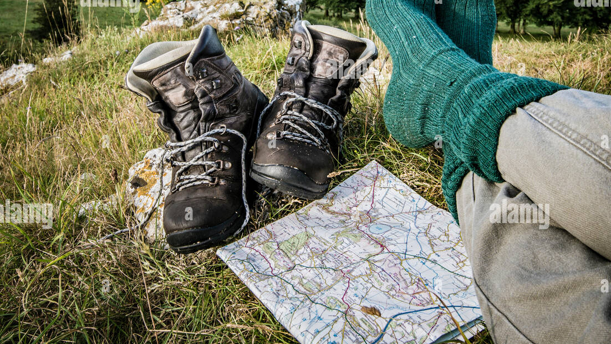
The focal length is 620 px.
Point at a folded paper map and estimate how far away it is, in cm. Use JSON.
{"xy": [363, 280], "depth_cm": 60.6}
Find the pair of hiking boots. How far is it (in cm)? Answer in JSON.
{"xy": [244, 124], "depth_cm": 74.6}
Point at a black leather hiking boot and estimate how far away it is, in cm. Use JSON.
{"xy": [200, 135], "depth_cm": 70.7}
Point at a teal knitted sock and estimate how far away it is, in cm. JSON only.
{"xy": [439, 77], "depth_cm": 71.8}
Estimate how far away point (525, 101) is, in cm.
56.1
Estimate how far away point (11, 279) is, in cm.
62.6
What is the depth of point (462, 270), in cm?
61.9
